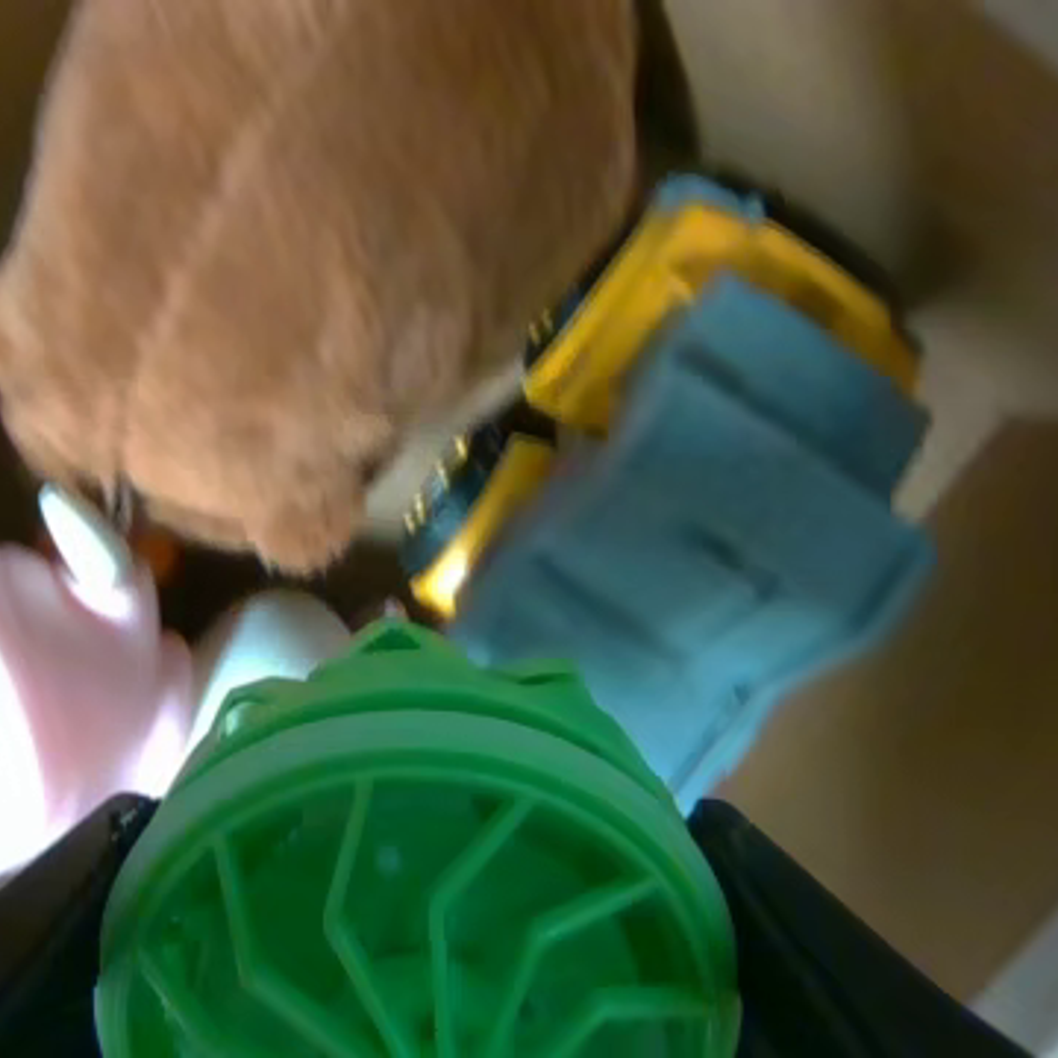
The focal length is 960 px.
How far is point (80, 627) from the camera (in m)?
0.147
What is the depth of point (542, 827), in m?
0.071
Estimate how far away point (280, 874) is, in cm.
7.1
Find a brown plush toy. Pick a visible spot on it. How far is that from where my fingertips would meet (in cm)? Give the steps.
Where the fingertips would meet: at (409, 874), depth ≈ 9.5 cm
Brown plush toy: at (333, 186), depth ≈ 11.2 cm
Forward = object depth - fingertip depth = 11.2 - 9.5 = 1.7 cm
Right of the fingertips ≈ -0.9 cm
Down from the fingertips ≈ -7.5 cm
Straight-line distance = √(forward² + right² + down²) = √(1.7² + (-0.9)² + (-7.5)²) = 7.7 cm
